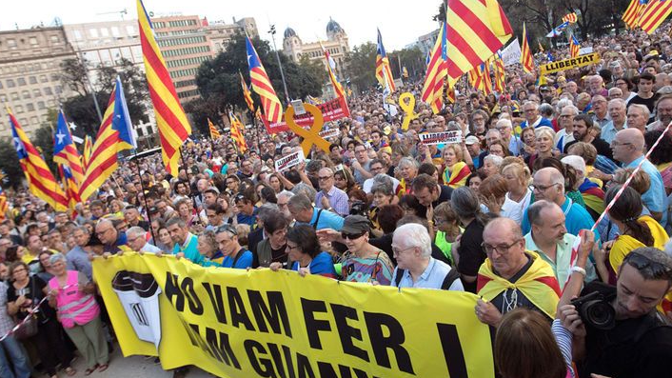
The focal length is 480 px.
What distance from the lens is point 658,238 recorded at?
10.2 feet

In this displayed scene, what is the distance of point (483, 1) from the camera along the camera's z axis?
21.8ft

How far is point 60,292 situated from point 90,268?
0.52 metres

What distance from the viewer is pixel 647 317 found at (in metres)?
2.06

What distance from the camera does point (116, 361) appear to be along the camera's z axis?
6.65m

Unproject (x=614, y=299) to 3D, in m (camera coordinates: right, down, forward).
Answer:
(1.26, 0.50, 2.20)

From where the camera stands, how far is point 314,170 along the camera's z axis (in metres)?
8.37

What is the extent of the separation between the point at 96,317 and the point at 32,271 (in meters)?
1.14

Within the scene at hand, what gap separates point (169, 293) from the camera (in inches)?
209

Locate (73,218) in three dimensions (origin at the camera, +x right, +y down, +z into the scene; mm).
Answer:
(-6550, 736, 12115)

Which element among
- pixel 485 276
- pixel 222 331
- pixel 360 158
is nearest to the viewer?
pixel 485 276

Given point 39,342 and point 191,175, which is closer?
point 39,342

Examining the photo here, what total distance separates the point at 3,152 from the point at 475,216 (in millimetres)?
60727

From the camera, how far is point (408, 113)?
12.6 m

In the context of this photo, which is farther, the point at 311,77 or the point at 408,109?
the point at 311,77

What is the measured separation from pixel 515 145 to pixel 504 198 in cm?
392

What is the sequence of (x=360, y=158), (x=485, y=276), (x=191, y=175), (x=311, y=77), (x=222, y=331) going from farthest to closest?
(x=311, y=77), (x=191, y=175), (x=360, y=158), (x=222, y=331), (x=485, y=276)

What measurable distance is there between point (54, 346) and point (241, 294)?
3.91 metres

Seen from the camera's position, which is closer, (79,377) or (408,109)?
(79,377)

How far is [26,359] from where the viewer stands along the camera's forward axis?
652 cm

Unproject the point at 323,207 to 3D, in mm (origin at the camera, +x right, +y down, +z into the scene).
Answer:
(-180, 254, 6824)

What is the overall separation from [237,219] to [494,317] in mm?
5119

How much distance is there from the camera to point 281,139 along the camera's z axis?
27.5m
